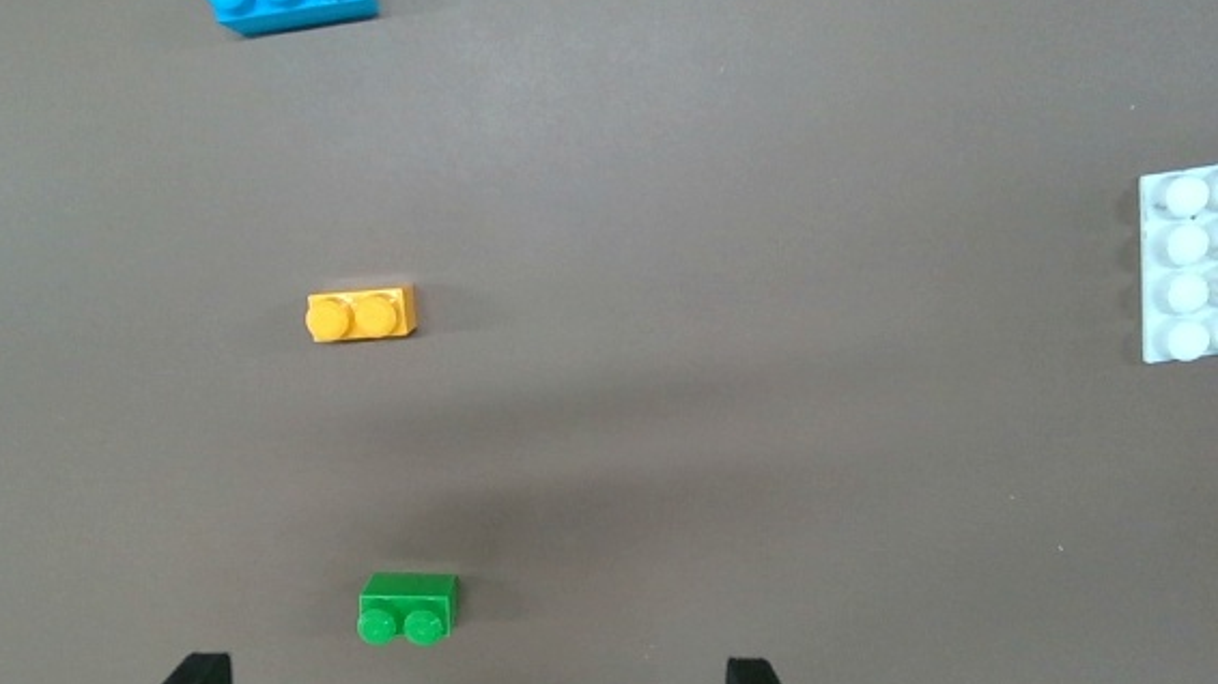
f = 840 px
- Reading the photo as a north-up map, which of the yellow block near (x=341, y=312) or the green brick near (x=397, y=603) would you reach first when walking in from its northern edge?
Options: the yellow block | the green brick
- the yellow block
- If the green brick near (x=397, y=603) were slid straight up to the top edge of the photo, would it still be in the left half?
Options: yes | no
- yes
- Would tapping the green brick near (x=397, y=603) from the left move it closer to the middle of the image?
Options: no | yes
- yes
